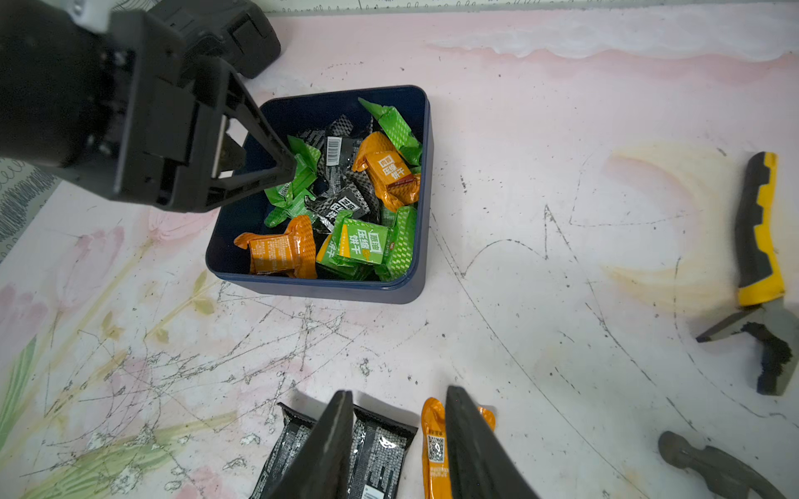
How far is the hammer near (x=713, y=467) from the fingertips, broken down into sideways, up-down and forward-back? (Unit: centimeters)

18.8 centimeters to the right; 9.6 centimeters down; 3.3 centimeters forward

